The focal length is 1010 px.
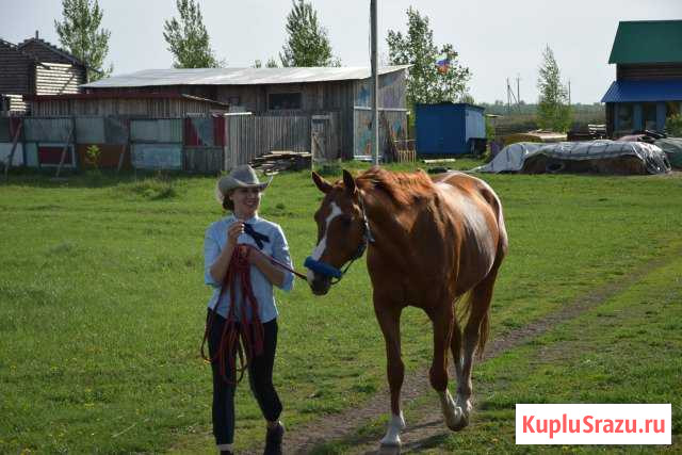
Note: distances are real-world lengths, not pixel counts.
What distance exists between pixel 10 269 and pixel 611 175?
24.0 m

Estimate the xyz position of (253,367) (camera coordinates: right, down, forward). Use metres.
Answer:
(-0.54, 0.85, 6.15)

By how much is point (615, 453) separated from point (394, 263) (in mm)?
1880

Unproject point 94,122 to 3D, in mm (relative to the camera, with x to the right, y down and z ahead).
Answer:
(-8719, -3729, 35562)

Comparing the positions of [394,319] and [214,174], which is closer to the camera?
[394,319]

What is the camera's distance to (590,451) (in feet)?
21.4

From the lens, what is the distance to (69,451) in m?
6.77

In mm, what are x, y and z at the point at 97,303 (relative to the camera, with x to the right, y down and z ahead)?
(-3000, 932, 12398)

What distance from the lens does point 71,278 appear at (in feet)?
46.4

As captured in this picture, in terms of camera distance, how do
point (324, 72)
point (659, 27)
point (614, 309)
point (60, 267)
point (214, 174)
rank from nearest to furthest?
point (614, 309), point (60, 267), point (214, 174), point (324, 72), point (659, 27)

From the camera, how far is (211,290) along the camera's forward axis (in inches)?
527

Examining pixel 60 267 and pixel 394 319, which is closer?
pixel 394 319

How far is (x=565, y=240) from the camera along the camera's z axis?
61.6 feet

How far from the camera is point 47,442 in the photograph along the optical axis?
6961 millimetres

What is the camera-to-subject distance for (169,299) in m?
12.7

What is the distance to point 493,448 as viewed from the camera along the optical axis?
261 inches

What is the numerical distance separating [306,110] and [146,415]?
1418 inches

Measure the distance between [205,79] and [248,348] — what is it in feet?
129

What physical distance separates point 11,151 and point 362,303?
2693 cm

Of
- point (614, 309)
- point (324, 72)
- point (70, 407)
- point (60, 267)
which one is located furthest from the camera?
point (324, 72)

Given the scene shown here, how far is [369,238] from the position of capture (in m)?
6.44

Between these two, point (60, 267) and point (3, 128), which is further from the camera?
point (3, 128)

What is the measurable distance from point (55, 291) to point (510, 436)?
773cm
